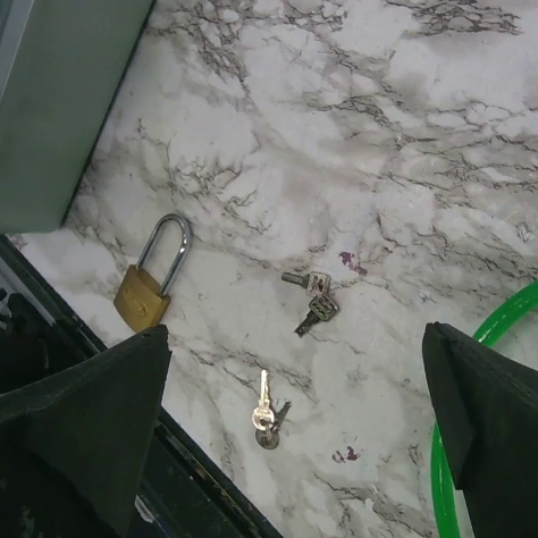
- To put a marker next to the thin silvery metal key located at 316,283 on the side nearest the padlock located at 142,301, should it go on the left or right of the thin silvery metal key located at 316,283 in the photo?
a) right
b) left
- b
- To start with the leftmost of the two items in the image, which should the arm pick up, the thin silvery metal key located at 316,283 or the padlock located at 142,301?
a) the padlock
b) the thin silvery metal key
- a
